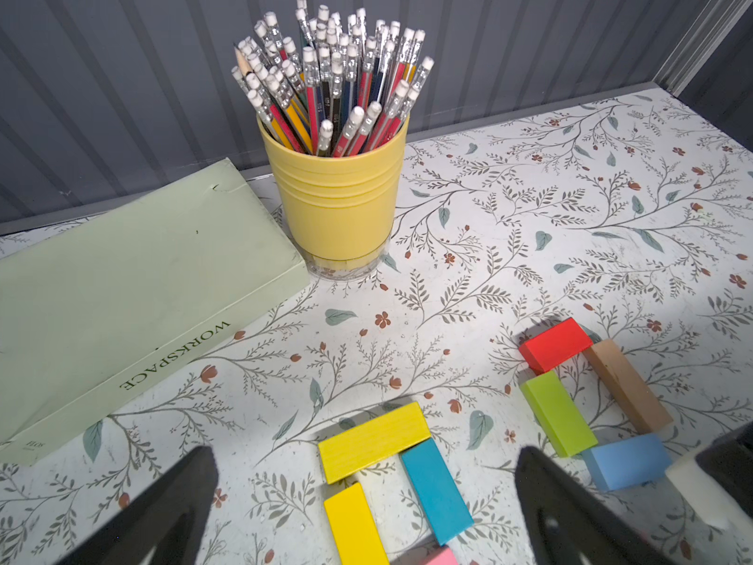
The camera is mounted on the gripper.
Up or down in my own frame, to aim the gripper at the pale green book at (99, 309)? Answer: down
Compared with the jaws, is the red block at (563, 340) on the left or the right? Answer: right
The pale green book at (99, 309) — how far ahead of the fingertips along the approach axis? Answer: roughly 17.9 cm
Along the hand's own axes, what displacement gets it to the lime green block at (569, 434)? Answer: right: 17.0 cm; down: 13.5 cm; forward: 11.7 cm
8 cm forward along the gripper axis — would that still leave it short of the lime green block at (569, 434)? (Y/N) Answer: Y
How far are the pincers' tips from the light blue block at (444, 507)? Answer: roughly 18.6 cm
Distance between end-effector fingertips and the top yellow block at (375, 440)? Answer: roughly 17.7 cm
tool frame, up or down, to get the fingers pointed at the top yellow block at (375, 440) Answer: down
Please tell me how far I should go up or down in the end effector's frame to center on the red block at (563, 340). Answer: down: 9.5 cm
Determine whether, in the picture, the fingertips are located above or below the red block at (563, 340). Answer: below
